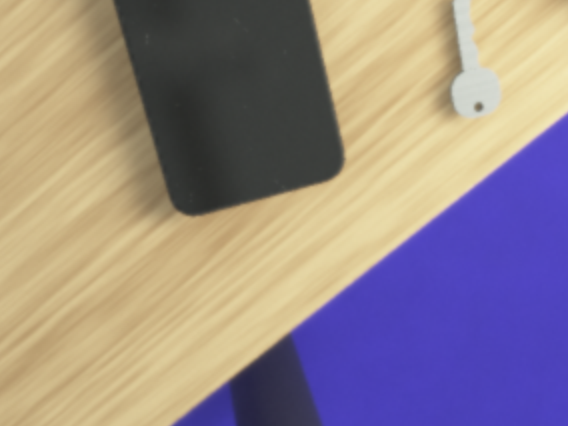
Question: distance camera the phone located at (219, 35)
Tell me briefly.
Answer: I'd say 14.9 inches.

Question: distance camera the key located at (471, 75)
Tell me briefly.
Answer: I'd say 15.7 inches.

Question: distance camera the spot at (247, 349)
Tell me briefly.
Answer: I'd say 16.6 inches.

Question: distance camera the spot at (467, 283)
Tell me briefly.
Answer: I'd say 50.0 inches.

